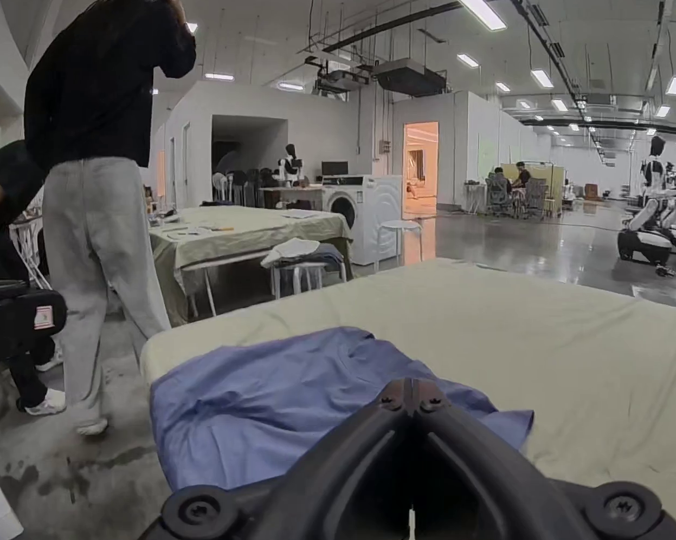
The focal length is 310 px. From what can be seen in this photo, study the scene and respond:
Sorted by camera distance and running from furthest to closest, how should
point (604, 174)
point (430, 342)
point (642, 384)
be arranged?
point (604, 174), point (430, 342), point (642, 384)

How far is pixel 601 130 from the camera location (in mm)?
5356

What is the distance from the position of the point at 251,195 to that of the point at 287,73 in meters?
3.395

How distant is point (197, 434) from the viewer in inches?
15.28

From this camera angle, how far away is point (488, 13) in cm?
309.5

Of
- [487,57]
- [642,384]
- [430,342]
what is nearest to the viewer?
[642,384]

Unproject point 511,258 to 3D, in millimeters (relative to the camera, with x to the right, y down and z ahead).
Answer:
(1992, -119, 3175)

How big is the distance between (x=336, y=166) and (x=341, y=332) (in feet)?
24.976

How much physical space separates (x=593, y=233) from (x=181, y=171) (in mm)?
8779

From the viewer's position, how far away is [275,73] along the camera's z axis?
7.032m

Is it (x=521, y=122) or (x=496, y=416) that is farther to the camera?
(x=521, y=122)

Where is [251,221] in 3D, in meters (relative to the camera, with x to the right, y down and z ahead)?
(-0.561, -0.299, 1.944)

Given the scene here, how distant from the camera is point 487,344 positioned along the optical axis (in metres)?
0.587

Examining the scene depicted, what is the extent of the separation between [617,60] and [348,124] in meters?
7.768

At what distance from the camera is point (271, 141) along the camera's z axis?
732.7 cm

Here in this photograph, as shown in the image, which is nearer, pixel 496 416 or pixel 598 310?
pixel 496 416

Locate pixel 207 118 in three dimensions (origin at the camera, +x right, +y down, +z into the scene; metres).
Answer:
(-2.923, -3.108, 5.808)

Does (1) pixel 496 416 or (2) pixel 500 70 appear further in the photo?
(2) pixel 500 70

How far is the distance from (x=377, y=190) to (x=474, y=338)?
2.342 m

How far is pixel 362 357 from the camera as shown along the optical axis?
0.578 m

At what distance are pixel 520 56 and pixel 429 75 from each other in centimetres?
286.9

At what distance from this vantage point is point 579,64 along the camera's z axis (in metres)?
5.330

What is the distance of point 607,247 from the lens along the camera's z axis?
330.7cm
